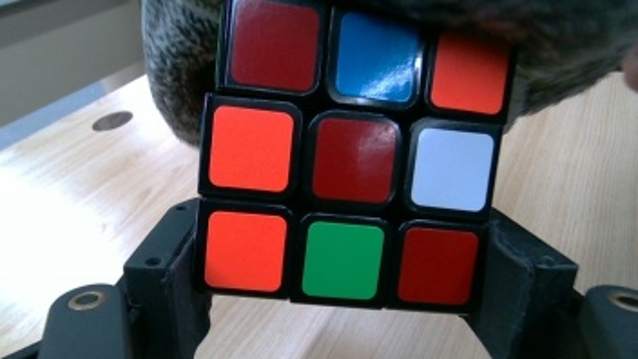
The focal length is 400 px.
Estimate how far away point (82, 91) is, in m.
1.652
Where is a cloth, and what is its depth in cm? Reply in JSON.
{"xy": [178, 75], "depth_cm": 11.7}
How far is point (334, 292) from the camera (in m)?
0.083
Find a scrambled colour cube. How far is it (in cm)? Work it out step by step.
Position in the image: (352, 153)
Opposite edges: (201, 138), (493, 172)
Apparent size = √((493 − 201)² + (172 − 138)²) = 294 px
Real size ≈ 6.1 cm
Depth = focal length × real size / apparent size = 400 × 6.1 / 294 = 8.3 cm
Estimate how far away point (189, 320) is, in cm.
8.3
